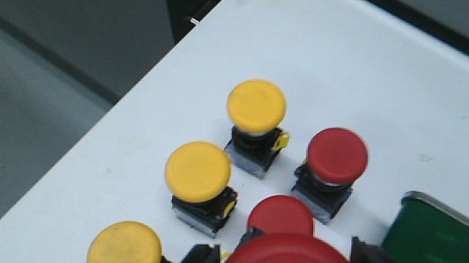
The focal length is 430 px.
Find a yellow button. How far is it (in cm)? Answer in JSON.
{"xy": [126, 251], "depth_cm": 23.1}
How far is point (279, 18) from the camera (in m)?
0.404
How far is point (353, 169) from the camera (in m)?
0.260
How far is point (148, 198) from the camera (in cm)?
32.1
